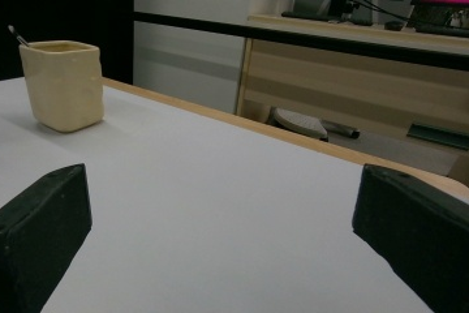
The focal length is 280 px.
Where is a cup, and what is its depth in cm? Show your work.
Location: (61, 64)
Endpoints: (28, 89), (100, 83)
Span in pixels = √((100 − 28)² + (89 − 83)²) = 72 px
True span ≈ 9.6 cm
Depth = focal length × true span ÷ span in pixels = 280 × 9.6 ÷ 72 = 37.3 cm
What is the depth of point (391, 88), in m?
1.185
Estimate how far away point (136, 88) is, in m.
0.677
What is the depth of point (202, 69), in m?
1.607
